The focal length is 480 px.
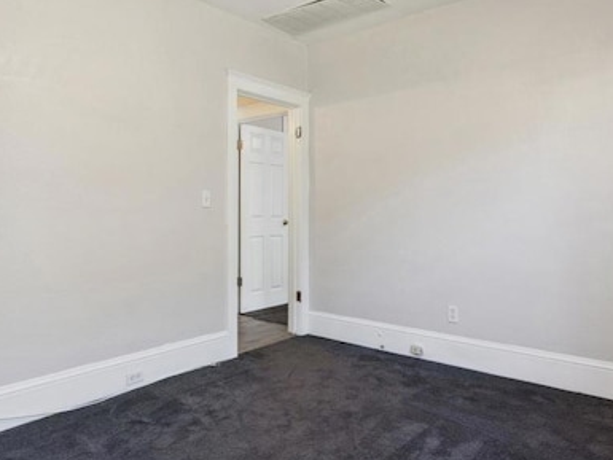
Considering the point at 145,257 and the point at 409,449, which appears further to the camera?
the point at 145,257

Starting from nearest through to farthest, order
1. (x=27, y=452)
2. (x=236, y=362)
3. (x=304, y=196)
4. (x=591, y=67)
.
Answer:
(x=27, y=452) < (x=591, y=67) < (x=236, y=362) < (x=304, y=196)

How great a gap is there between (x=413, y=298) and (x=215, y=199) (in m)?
1.70

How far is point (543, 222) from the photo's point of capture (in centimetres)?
323

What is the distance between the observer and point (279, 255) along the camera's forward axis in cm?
564

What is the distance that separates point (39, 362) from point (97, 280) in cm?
53

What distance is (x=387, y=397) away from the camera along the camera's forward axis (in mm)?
2989

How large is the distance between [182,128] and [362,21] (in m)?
1.70

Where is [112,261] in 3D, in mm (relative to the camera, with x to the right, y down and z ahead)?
(-1208, 195, 2881)

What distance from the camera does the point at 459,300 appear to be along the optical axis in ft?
11.7

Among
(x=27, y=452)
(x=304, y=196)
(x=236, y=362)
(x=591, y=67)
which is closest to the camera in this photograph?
(x=27, y=452)

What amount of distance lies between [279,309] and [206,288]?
2064mm

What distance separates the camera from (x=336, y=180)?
4195mm

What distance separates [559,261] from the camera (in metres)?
3.18

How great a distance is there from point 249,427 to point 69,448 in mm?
878

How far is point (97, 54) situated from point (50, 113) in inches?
19.3

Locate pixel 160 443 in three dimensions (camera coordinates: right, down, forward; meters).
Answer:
(-0.72, 1.04, 2.34)

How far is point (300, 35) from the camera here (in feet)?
13.4

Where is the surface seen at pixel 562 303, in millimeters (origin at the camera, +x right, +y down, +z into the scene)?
(1604, 455, 3177)

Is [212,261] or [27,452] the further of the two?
[212,261]

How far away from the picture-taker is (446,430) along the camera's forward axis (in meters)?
2.57

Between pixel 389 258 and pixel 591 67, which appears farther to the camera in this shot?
pixel 389 258

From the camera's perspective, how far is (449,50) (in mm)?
3558
